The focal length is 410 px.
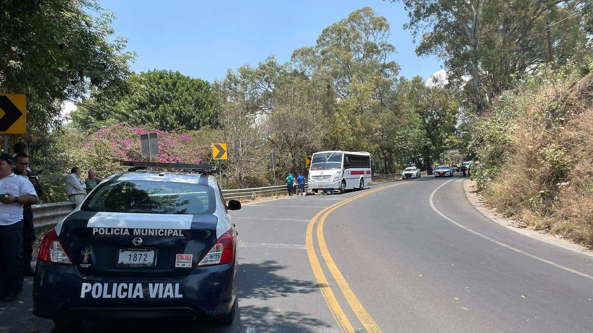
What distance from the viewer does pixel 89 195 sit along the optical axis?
415cm

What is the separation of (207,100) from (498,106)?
28266 millimetres

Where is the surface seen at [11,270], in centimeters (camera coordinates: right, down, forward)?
(-333, 122, 480)

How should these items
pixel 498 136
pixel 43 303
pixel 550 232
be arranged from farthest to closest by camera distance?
1. pixel 498 136
2. pixel 550 232
3. pixel 43 303

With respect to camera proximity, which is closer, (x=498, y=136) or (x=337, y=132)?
(x=498, y=136)

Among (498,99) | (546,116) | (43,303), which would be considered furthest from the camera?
(498,99)

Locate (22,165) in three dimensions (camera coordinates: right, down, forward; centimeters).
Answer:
(-401, -1, 603)

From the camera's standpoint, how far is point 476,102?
3738 cm

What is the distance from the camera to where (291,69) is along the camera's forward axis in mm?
50094

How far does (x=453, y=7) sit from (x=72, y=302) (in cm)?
3761

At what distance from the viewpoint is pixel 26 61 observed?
24.4 feet

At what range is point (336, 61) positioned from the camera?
4541 centimetres

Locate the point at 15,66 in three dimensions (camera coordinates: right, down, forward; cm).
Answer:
(-531, -189, 775)

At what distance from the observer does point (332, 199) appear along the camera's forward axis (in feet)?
73.3

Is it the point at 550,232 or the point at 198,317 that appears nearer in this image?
the point at 198,317

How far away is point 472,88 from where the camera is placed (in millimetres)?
37781

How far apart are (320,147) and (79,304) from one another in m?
30.8

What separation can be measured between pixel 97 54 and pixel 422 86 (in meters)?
53.3

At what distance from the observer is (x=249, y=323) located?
420 cm

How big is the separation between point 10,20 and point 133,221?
4.88 meters

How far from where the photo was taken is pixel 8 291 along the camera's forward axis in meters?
4.80

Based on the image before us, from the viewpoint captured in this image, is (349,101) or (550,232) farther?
(349,101)

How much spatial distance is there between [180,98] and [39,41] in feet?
109
